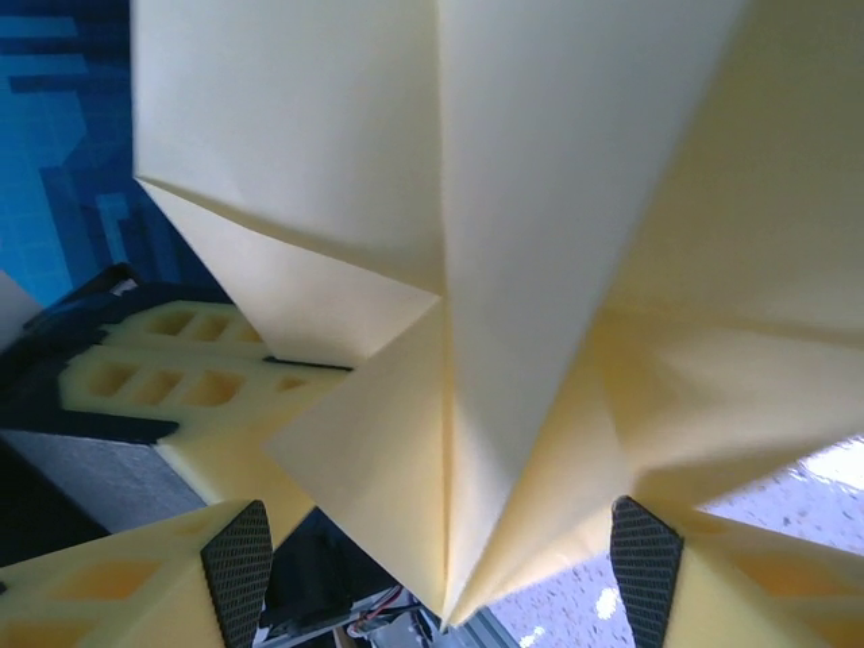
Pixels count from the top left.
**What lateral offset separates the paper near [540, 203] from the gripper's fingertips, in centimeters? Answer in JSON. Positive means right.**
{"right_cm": 1.2}

